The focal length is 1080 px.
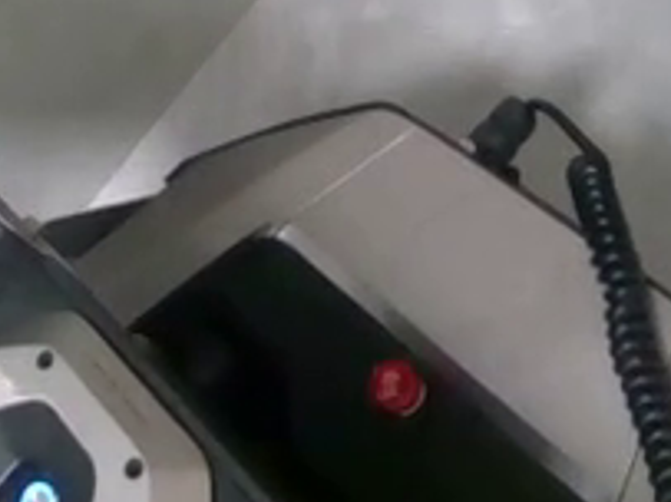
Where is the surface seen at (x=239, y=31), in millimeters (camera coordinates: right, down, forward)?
(-95, -214, 1033)

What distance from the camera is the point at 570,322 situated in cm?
59.3

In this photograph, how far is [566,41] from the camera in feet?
2.822

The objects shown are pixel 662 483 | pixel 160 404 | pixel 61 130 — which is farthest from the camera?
pixel 61 130

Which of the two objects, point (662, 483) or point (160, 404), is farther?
point (662, 483)

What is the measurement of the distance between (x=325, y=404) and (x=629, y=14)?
40.7cm

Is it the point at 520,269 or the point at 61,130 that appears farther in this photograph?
the point at 61,130

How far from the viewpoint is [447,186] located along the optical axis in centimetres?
63.4

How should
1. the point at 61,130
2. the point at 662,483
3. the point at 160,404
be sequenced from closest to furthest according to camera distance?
the point at 160,404, the point at 662,483, the point at 61,130

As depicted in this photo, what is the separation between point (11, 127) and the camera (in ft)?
3.092

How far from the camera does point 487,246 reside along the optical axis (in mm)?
618

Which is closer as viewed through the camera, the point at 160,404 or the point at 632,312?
the point at 160,404

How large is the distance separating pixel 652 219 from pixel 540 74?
149mm

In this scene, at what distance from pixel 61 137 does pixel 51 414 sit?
2.025ft

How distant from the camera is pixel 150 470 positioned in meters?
0.392

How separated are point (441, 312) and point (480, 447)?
7.6cm

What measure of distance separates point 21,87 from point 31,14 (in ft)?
0.235

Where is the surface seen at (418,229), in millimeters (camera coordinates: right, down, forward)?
(46, -14, 636)

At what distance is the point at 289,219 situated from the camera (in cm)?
67.0

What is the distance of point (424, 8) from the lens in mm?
930

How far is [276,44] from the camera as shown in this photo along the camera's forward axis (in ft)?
3.302

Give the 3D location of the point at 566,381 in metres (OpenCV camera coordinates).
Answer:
(0.119, 0.067, 0.587)

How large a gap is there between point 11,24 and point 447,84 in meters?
0.369
